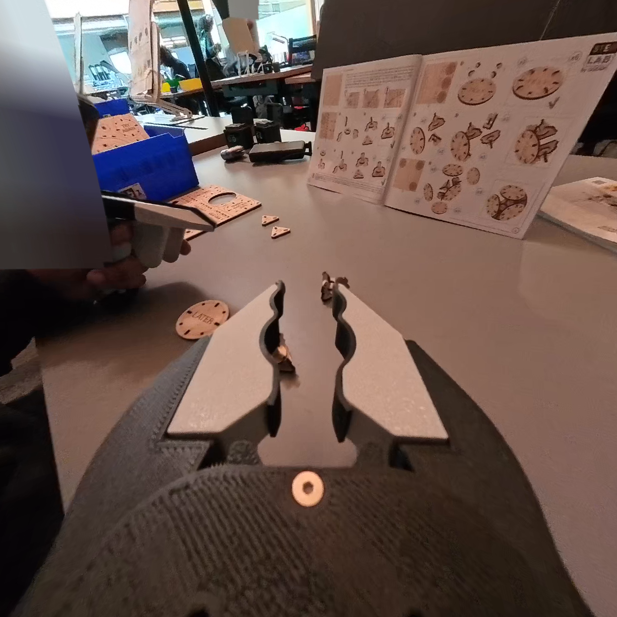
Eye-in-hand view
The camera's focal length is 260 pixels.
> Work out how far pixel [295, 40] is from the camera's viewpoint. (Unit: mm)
2709
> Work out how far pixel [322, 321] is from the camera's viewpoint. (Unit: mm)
242
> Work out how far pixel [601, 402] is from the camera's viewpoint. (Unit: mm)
163
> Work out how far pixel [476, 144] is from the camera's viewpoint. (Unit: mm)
295
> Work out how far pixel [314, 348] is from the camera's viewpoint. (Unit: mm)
222
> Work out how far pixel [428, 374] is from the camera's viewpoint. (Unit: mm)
79
